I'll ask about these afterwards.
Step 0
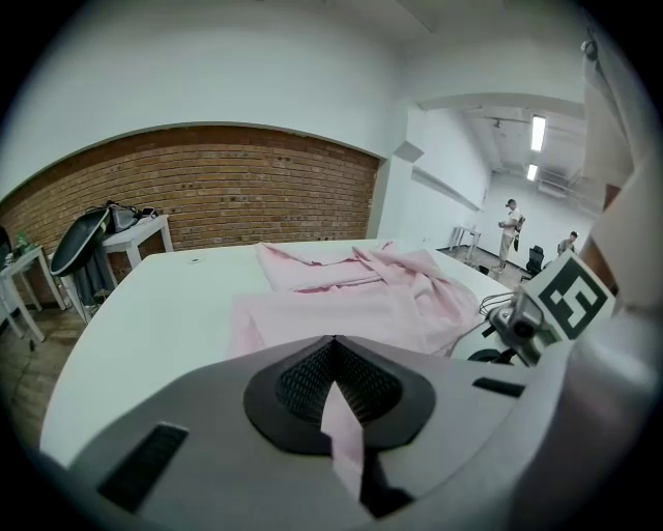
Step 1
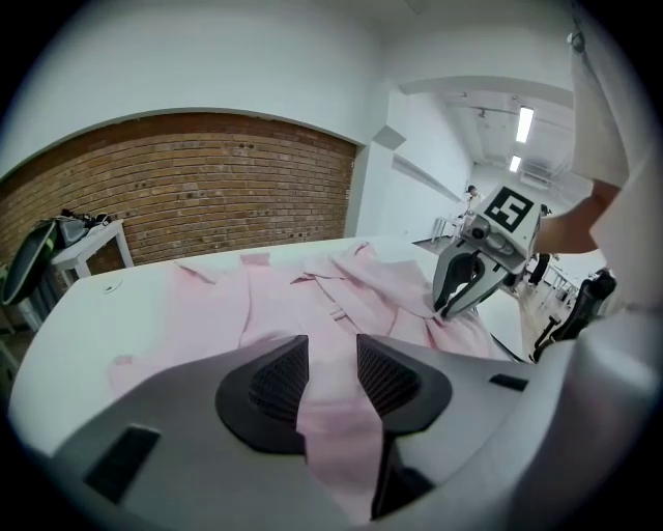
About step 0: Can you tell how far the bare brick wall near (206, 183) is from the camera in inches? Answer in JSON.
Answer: {"value_in": 37.6}
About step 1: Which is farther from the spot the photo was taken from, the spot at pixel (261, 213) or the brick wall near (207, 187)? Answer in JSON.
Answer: {"value": "spot at pixel (261, 213)"}
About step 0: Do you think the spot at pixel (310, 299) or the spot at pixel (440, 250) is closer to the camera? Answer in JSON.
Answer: {"value": "spot at pixel (310, 299)"}
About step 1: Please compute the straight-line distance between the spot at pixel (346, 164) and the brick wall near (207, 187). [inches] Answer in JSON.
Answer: {"value_in": 51.7}
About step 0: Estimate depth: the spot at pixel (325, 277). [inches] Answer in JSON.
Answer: {"value_in": 13.4}
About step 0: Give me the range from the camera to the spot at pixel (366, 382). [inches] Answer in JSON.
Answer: {"value_in": 2.9}
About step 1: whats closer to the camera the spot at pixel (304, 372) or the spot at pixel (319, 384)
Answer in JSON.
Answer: {"value": "spot at pixel (304, 372)"}
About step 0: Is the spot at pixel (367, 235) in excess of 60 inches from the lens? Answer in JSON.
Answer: {"value": true}
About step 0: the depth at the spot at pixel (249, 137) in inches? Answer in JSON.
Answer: {"value_in": 37.9}
